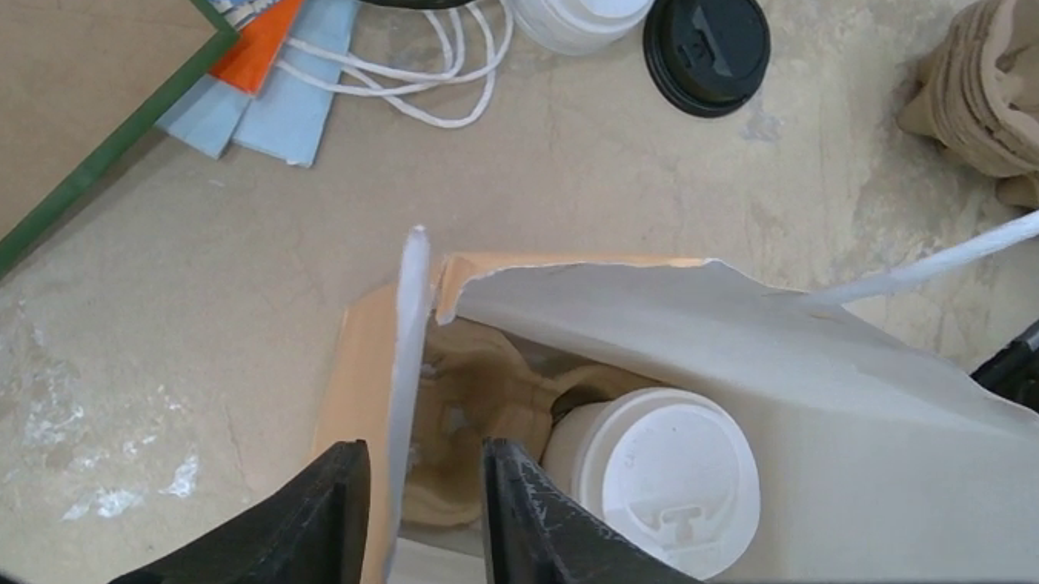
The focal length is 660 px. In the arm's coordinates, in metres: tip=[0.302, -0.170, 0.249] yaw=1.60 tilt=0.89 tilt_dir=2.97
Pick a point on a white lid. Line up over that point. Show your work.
White lid: at (661, 464)
Spot straight below the gripper: (345, 396)
Gap right in the image ≈ 0.116 m
Gap up in the image ≈ -0.021 m
Image right, in the arm's axes = (cos(yaw), sin(yaw)) = (cos(1.60), sin(1.60)) = (-0.029, 1.000)
Image up, in the arm's axes = (-sin(yaw), cos(yaw)) = (-1.000, -0.029)
Move = gap right * image right + gap up * image up = 0.116 * (-0.029, 1.000) + (-0.021) * (-1.000, -0.029) = (0.018, 0.117) m
Goal = tip + move = (0.302, -0.170) + (0.018, 0.117) = (0.320, -0.053) m
Distance to move = sqrt(0.018^2 + 0.117^2) = 0.118 m
Lined up to begin with (within 0.02 m)? 0.118 >= 0.02, so no
